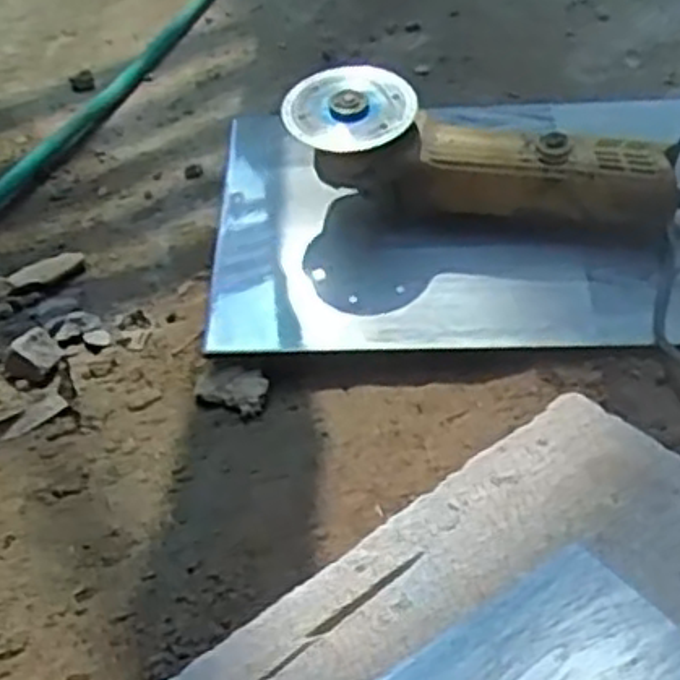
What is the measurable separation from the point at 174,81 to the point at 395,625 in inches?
32.66

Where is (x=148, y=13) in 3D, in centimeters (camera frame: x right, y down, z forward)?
(-26.4, -45.1, 131.9)

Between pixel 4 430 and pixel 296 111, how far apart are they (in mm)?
315

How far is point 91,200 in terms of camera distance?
93.3cm

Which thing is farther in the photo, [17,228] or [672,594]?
[17,228]

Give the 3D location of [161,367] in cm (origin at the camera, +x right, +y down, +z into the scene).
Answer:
(-13.4, 2.1, 72.1)

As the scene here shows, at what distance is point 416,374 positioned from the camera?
0.676 metres

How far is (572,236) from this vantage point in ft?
2.379

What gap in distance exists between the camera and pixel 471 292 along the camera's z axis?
0.705 m

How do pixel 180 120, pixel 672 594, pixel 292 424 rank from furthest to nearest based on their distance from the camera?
1. pixel 180 120
2. pixel 292 424
3. pixel 672 594

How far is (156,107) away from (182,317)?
14.93 inches

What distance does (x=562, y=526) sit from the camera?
47.6 centimetres

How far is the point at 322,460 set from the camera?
62.7 centimetres

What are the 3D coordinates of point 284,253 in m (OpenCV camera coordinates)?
(-0.043, -0.068, 0.756)

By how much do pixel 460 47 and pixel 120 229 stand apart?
1.446ft

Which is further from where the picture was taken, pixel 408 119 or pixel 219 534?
pixel 408 119

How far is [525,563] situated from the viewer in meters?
0.458

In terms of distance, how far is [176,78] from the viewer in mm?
1114

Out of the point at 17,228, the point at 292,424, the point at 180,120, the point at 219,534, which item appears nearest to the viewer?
the point at 219,534

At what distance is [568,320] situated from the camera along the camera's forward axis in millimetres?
683

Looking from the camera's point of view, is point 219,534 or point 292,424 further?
point 292,424

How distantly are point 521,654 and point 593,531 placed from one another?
8.9 centimetres

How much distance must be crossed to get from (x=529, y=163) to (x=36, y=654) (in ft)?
1.520
